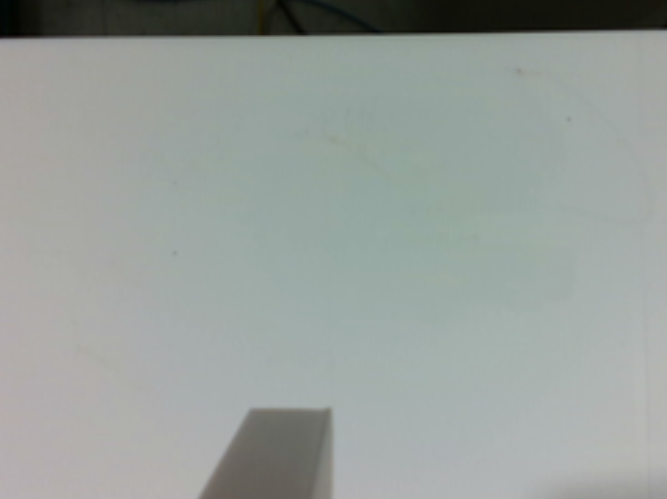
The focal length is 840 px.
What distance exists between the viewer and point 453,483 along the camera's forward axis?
0.296 m

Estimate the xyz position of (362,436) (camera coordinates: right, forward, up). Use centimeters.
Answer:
(1.0, 29.7, -6.5)

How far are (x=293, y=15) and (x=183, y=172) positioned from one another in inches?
39.33

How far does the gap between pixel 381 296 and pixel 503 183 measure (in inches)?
2.27

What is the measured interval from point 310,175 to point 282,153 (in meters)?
0.012

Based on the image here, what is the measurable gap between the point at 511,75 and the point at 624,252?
0.073 metres

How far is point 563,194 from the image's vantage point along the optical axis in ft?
0.948

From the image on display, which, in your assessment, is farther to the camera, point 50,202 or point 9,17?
point 9,17

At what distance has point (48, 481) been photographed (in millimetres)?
302

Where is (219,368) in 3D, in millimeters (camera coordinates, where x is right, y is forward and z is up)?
(-39, 297, -41)

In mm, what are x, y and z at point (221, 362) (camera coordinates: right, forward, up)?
(-39, 297, -39)

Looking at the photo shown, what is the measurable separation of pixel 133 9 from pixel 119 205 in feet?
3.412

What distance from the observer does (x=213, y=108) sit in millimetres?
292

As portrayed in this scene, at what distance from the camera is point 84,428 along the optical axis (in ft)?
0.986

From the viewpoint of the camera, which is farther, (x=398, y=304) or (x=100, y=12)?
(x=100, y=12)

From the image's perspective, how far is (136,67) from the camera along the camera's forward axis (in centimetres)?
29.3

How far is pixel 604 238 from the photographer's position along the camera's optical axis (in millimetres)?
289

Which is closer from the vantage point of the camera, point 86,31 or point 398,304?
point 398,304

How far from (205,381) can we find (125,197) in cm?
7.0

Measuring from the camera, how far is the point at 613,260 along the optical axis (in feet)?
0.951

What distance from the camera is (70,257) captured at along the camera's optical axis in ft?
0.976
